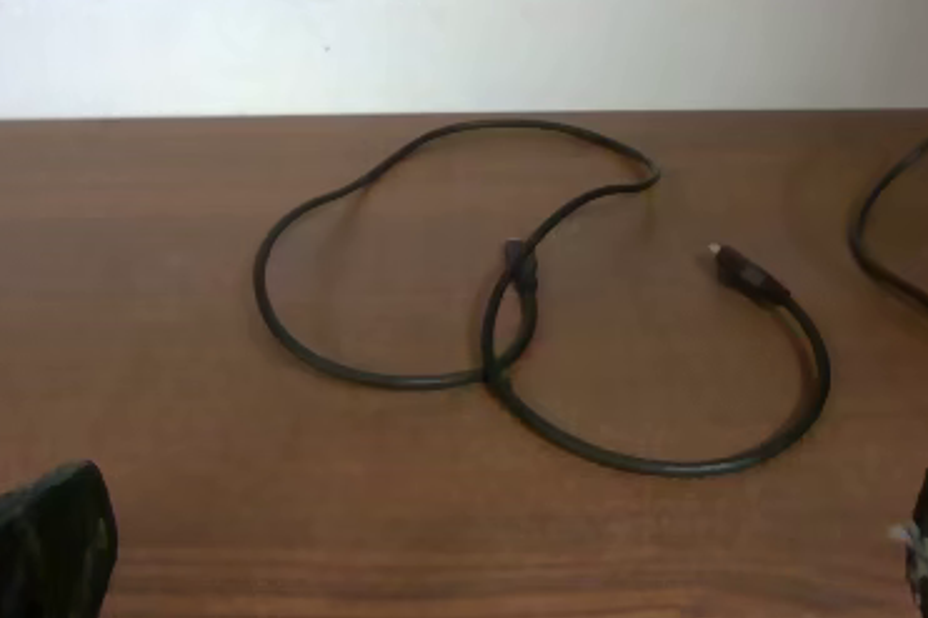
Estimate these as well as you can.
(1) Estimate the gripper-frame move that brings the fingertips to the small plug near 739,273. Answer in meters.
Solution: 0.115 m to the right, 0.127 m down and 0.302 m forward
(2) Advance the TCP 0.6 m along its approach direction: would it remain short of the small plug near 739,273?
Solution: no
